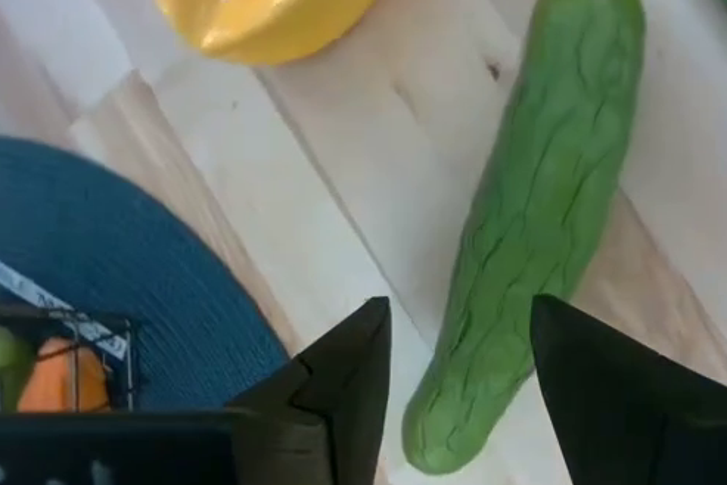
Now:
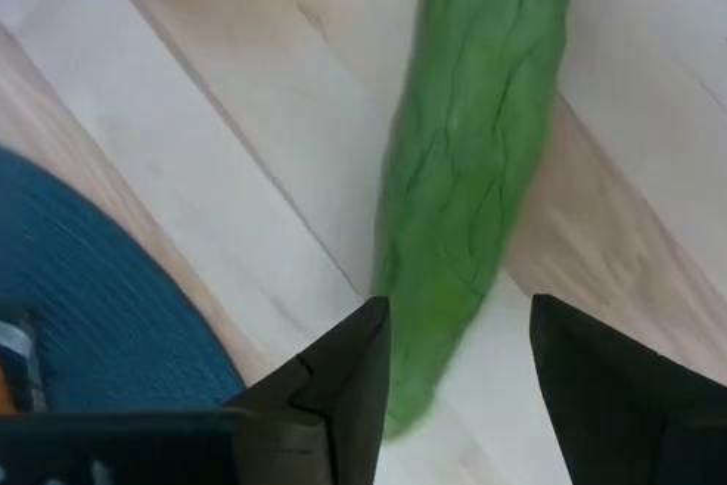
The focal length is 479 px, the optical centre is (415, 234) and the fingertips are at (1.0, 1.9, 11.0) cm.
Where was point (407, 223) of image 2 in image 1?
[480, 289]
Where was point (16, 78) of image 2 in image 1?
[149, 127]
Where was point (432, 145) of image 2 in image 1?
[510, 227]
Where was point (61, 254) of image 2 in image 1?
[167, 277]
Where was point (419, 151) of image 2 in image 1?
[498, 231]
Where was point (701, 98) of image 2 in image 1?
out of view
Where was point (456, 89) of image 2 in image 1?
[535, 184]
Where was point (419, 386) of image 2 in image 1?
[477, 433]
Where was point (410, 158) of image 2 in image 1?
[489, 236]
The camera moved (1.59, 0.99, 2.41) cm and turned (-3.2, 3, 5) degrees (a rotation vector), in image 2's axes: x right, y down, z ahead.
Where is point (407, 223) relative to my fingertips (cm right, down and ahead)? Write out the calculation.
In image 1: (480, 289)
Lens distortion: small
With the camera's turn undone = (480, 289) rotated by (3.2, -3, -5) degrees = (458, 257)
Shift in x = 458 - 407 = 51 px
Pixels from centre = 458 - 415 = 43 px
Depth = (focal length * move right - pixels from centre * move ahead) / shift = (479 * 1.59 - 43 * 2.41) / 51 = (761.61 - 103.63) / 51 = 657.98 / 51 = 12.9 cm
Right of the camera = (x - centre x) * depth / focal length = (407 - 415) * 12.9 / 479 = -0.2 cm
Down from the camera = (y - centre y) * depth / focal length = (223 - 234) * 12.9 / 479 = -0.3 cm
From the fingertips = (right, down, depth) - fingertips = (-0.2, -0.3, 12.9) - (1.0, 1.9, 11.0) = (-1.2, -2.2, 1.9) cm
Between the fingers? no
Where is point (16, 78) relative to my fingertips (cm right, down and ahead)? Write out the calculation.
In image 1: (149, 127)
Lens distortion: small
With the camera's turn undone = (149, 127) rotated by (3.2, -3, -5) degrees = (101, 121)
Shift in x = 101 - 16 = 85 px
Pixels from centre = 101 - 415 = -314 px
Depth = (focal length * move right - pixels from centre * move ahead) / shift = (479 * 1.59 - (-314) * 2.41) / 85 = (761.61 - (-756.74)) / 85 = 1518.35 / 85 = 17.9 cm
Right of the camera ≈ -15.1 cm
Down from the camera ≈ -5.9 cm
From the fingertips = (right, down, depth) - fingertips = (-15.1, -5.9, 17.9) - (1.0, 1.9, 11.0) = (-16.1, -7.8, 6.9) cm
Between the fingers? no
